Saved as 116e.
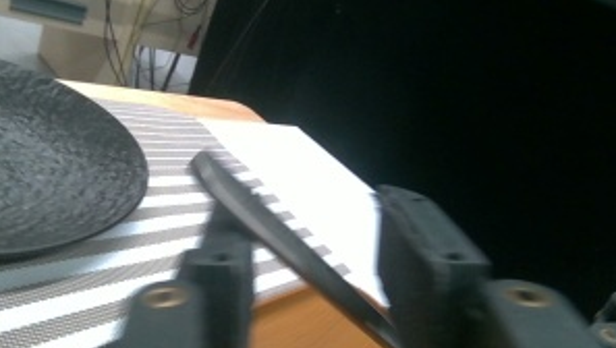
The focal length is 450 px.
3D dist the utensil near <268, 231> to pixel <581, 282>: 114 centimetres
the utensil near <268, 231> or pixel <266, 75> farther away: Pixel <266, 75>
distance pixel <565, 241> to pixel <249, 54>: 101 centimetres
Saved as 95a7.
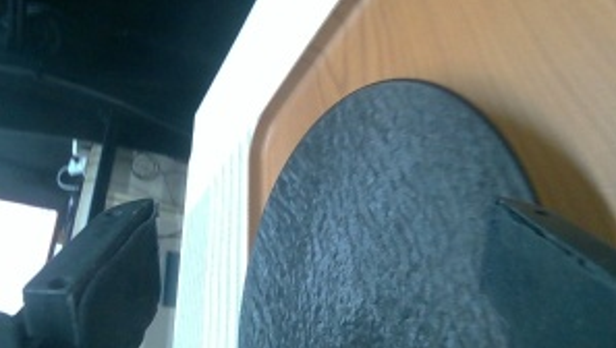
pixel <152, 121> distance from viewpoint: 148 centimetres
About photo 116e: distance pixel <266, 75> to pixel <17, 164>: 131 centimetres
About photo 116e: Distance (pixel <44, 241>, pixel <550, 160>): 110 centimetres
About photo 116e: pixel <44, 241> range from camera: 20 centimetres
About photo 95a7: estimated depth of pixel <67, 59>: 140 centimetres
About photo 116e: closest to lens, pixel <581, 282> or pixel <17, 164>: Pixel <17, 164>
